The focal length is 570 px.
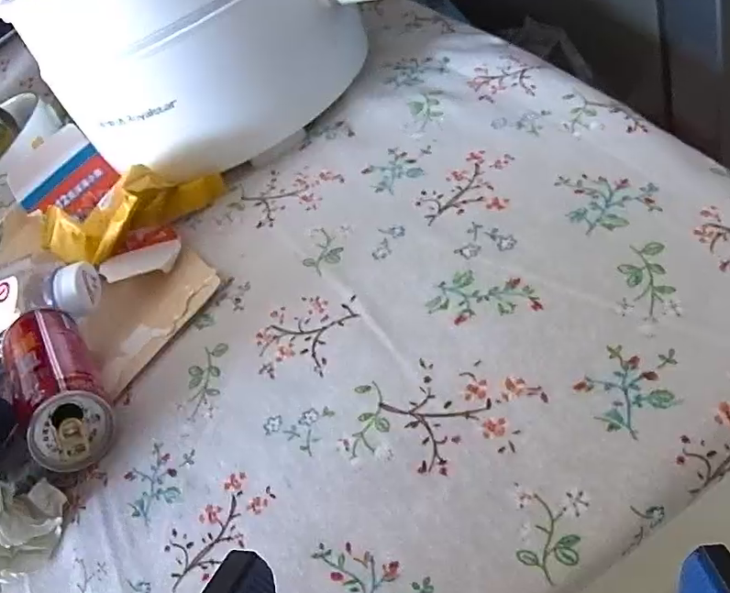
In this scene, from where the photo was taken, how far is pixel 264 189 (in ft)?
1.377

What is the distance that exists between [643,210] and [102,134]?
0.339 meters

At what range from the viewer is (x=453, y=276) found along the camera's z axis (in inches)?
12.35

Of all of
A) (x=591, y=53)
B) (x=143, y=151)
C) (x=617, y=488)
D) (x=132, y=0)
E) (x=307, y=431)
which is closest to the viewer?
(x=617, y=488)

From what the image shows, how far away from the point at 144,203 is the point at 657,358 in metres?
0.304

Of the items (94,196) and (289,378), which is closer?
(289,378)

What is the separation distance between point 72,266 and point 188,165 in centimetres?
9.9

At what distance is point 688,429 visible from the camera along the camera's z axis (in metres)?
0.220

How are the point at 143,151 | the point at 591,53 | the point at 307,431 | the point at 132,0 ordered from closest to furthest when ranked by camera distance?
1. the point at 307,431
2. the point at 132,0
3. the point at 143,151
4. the point at 591,53

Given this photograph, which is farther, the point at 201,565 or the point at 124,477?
the point at 124,477

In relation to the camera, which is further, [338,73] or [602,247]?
[338,73]

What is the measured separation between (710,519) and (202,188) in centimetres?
35.5

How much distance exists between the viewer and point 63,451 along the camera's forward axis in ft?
1.004

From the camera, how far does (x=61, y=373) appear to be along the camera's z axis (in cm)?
30.6

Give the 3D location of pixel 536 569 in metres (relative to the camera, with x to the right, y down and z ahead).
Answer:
(0.058, 0.094, 0.211)

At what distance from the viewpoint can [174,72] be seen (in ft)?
1.217

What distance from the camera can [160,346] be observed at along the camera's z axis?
356 millimetres

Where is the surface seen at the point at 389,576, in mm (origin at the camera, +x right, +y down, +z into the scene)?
(7, 102, 229)

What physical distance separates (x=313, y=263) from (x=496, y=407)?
5.53 inches

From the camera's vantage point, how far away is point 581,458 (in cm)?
23.1

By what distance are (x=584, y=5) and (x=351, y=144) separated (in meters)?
0.292

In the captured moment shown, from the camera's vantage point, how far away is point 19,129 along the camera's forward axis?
1.572 ft

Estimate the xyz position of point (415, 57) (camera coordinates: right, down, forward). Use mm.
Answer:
(32, -176, 466)
